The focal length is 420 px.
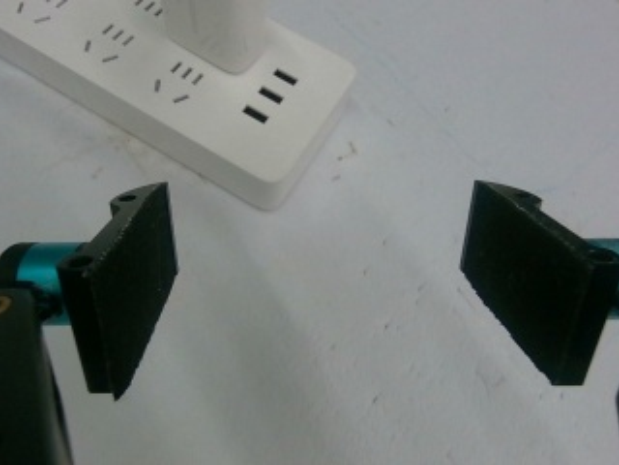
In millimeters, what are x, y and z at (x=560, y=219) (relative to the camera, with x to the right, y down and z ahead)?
(138, -7, 240)

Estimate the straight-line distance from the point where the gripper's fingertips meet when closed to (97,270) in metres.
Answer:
0.057

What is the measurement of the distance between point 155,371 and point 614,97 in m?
0.322

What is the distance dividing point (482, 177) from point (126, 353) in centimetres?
21.7

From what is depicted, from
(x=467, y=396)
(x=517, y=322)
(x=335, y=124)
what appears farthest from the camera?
(x=335, y=124)

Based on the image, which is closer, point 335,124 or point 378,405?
point 378,405

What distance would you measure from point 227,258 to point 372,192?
85 millimetres

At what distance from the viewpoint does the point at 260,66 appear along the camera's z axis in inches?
8.27

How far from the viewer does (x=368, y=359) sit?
0.193 m

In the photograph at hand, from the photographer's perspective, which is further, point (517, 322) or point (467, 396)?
point (467, 396)

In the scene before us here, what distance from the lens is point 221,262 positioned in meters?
0.199

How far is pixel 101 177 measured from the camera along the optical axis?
20.5cm

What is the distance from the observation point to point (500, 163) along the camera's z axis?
0.815 ft

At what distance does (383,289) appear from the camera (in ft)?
0.678

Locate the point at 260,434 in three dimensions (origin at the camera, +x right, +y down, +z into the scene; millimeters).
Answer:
(-21, 84, 173)

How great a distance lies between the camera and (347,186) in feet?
0.741

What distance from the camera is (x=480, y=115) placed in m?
0.261

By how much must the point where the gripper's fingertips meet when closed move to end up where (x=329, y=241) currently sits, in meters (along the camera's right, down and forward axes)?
(0.007, -0.002, 0.099)

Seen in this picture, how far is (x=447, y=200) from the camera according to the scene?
233mm

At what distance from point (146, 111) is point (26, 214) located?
76 mm

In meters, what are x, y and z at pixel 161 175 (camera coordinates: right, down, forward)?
(-0.076, -0.029, 0.211)

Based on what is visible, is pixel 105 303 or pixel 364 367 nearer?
pixel 105 303

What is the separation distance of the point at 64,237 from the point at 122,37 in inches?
4.04

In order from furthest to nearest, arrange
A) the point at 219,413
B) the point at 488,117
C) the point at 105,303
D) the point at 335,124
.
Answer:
the point at 488,117 > the point at 335,124 > the point at 219,413 > the point at 105,303

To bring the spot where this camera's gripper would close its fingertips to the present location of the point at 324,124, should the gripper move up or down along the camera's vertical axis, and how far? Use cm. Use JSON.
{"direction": "up", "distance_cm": 5.8}

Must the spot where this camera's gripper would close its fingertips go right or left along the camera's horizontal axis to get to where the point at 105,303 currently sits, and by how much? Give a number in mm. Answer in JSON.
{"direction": "left", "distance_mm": 39}

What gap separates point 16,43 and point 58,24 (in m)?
0.023
